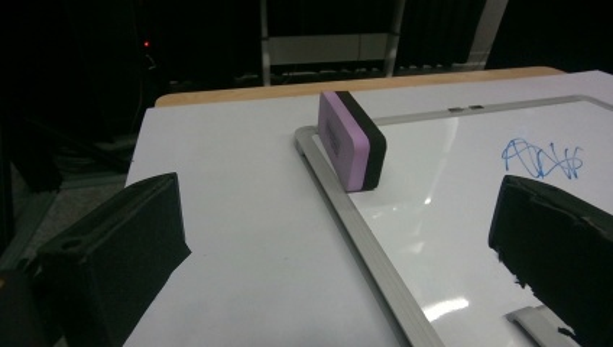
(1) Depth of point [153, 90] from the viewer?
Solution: 142.4 centimetres
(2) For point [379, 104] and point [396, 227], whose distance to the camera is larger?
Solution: point [379, 104]
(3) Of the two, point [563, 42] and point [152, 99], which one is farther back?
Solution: point [152, 99]
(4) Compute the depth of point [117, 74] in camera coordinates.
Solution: 129.1 centimetres
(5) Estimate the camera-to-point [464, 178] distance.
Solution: 28.8 centimetres
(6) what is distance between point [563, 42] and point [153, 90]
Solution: 160.5 centimetres
